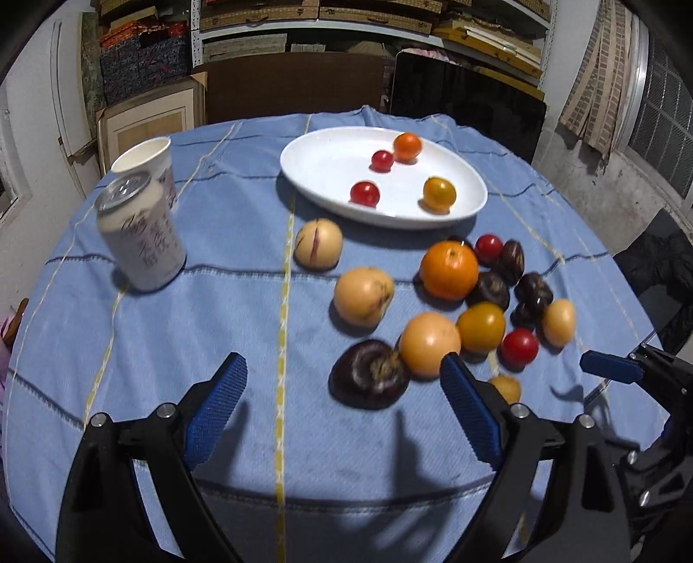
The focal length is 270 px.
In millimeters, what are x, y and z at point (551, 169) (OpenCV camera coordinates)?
(1312, -728, 1165)

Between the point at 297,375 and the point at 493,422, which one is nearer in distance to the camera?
the point at 493,422

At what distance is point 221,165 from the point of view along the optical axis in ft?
1.075

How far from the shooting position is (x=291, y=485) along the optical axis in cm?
11.8

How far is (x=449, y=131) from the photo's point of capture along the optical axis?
0.473m

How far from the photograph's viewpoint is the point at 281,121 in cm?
46.1

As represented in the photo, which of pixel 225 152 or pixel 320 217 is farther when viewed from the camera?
pixel 225 152

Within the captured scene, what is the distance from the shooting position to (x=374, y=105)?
107.0 centimetres

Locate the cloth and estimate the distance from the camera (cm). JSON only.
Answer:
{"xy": [243, 312], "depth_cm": 18.8}

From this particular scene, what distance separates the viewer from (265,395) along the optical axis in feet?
0.498

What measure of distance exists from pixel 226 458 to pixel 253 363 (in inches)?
2.62

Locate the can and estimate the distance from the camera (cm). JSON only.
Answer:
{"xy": [141, 234], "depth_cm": 15.0}

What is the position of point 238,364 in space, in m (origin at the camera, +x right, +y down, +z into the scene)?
(-0.045, 0.034, 0.105)

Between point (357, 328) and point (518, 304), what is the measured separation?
0.483 feet

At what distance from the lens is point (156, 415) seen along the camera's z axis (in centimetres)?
6.2

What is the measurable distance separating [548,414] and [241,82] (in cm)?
140.0

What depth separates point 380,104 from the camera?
106.8cm

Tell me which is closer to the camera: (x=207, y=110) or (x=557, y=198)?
(x=557, y=198)

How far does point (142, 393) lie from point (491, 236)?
0.328 m
